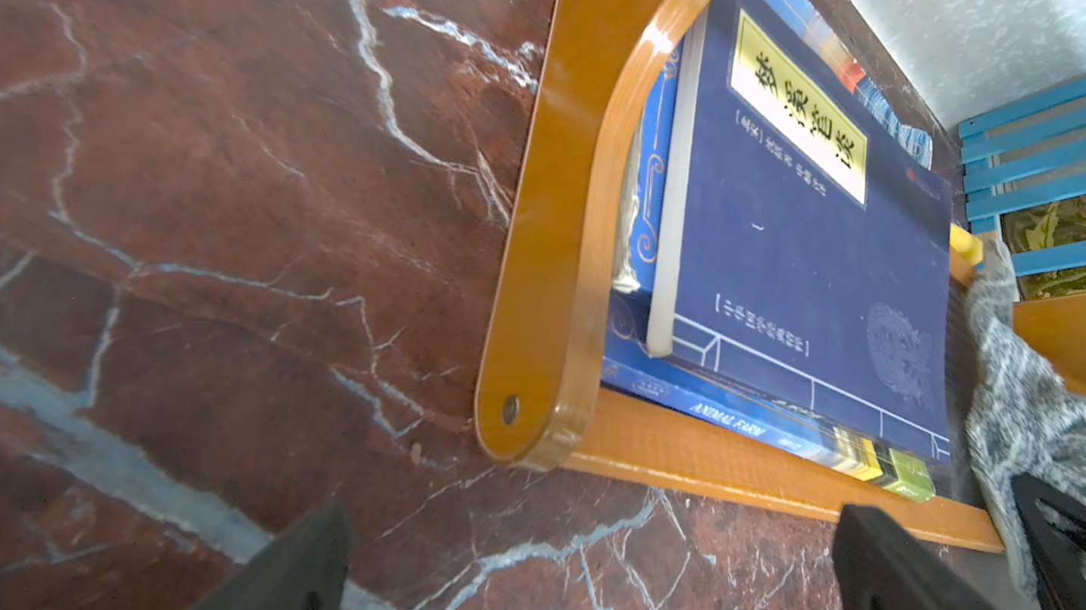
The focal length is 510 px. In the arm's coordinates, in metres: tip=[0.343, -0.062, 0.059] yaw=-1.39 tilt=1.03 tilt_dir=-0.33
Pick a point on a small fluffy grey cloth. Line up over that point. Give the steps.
Small fluffy grey cloth: at (1046, 432)
Going straight down, the gripper lands at: (468, 514)
Gap right in the picture ≈ 0.385 m
Gap up in the picture ≈ 0.027 m
Picture right, in the arm's axes = (cos(yaw), sin(yaw)) = (cos(-1.39), sin(-1.39)) = (0.180, -0.984)
Picture up, in the arm's axes = (-sin(yaw), cos(yaw)) = (0.984, 0.180)
Move = gap right · picture right + gap up · picture up = 0.385 · (0.180, -0.984) + 0.027 · (0.984, 0.180) = (0.096, -0.374) m
New position = tip + move = (0.343, -0.062) + (0.096, -0.374) = (0.439, -0.436) m
Length of the move = √(0.096² + (-0.374)²) = 0.386 m
Lined up before moving (within 0.02 m)? 0.386 ≥ 0.02, so no
